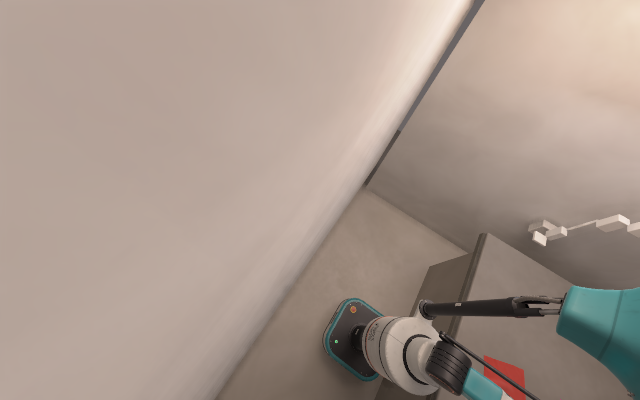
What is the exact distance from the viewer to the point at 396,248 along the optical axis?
232.4cm

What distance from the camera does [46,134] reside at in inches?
2.52

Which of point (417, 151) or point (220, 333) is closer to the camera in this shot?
point (220, 333)

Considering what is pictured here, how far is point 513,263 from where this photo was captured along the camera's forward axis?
4.849 feet

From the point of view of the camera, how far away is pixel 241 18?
9.6 centimetres

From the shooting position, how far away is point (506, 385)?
1168 mm

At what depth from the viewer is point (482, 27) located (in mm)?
1108

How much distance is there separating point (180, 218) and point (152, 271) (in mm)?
40

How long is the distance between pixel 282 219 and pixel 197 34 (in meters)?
0.281

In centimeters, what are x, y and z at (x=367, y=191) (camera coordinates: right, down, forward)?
(52.5, -9.4, 257.2)

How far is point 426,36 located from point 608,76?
1110mm

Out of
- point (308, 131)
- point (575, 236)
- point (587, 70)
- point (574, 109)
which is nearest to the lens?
point (308, 131)

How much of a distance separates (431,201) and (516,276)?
2.855 ft

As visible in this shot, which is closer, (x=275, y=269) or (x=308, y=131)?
(x=308, y=131)

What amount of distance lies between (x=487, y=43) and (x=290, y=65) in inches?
57.93

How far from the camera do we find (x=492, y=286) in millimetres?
1392

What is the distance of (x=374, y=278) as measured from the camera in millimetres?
2164

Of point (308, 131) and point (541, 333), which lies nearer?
point (308, 131)

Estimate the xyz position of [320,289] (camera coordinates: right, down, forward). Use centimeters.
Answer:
(0.4, 79.2, 205.9)

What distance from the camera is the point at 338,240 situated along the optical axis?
2.279 m

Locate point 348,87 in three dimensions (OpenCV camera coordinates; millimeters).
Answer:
(32, -127, 263)

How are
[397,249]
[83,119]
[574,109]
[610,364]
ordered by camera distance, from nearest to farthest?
[83,119], [610,364], [574,109], [397,249]

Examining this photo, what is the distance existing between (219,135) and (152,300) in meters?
0.128
